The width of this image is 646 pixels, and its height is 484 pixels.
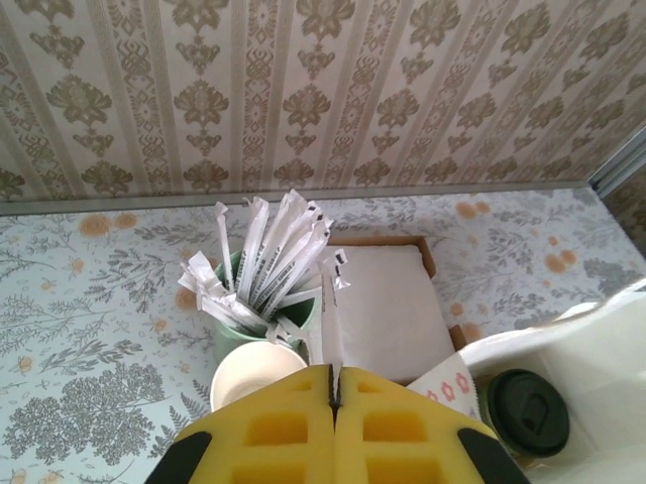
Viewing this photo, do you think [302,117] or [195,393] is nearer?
[195,393]

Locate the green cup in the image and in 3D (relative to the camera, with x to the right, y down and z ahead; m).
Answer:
(228, 338), at (-0.096, 0.094, 0.384)

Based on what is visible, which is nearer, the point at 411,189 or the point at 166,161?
the point at 166,161

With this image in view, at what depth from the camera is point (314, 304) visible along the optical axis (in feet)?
1.28

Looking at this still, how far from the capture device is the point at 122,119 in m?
0.51

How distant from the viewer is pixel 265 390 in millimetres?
78

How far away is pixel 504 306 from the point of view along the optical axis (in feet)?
2.05

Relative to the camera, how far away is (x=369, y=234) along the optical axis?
0.65 m

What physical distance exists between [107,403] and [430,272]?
447 millimetres

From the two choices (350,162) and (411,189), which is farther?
(411,189)

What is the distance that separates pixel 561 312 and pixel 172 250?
0.62m

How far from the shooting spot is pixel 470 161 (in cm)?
74.4

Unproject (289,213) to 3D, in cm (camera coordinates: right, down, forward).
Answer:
(-3.6, -2.8, 37.8)

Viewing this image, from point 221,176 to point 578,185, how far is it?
75.4cm

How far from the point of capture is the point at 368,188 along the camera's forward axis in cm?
72.9

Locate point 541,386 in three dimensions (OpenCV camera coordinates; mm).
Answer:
(233, 156, 423)

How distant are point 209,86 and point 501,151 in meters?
0.54

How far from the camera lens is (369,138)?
632 millimetres
